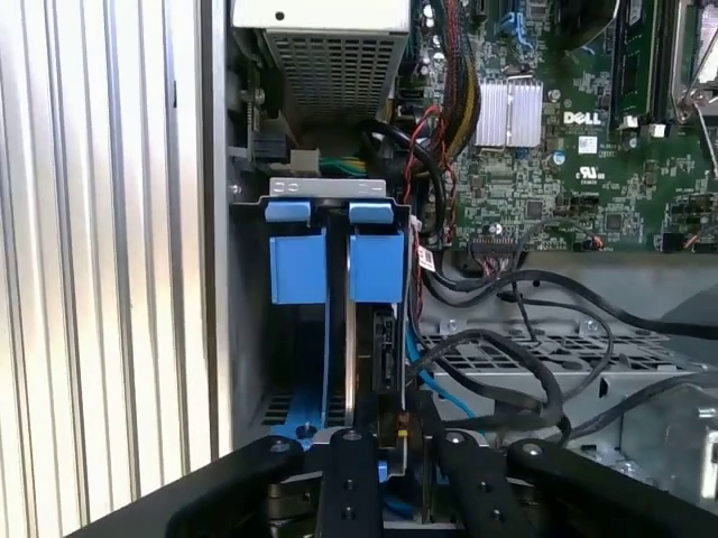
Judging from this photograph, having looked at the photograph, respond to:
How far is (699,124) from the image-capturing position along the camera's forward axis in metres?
0.303

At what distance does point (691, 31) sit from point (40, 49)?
1.474 feet

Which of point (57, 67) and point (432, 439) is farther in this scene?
point (57, 67)

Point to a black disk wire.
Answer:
(494, 349)

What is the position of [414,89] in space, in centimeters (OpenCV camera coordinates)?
(3.8, -12.4, 29.4)

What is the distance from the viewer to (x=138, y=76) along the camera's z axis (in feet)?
1.024

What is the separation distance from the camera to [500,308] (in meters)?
0.328

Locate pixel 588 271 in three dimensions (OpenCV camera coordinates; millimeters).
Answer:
(172, -2, 330)

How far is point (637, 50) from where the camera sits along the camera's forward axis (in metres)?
0.284

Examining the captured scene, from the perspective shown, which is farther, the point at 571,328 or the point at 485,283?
the point at 571,328

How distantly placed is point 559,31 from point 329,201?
223mm

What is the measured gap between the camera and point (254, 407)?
0.727 ft

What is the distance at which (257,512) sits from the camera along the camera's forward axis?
3.72 inches

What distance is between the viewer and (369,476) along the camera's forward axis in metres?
0.089

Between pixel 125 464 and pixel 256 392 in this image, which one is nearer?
pixel 256 392

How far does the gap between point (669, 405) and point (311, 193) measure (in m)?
0.194

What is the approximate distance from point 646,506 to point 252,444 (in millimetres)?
80

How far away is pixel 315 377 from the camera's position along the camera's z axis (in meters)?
0.289
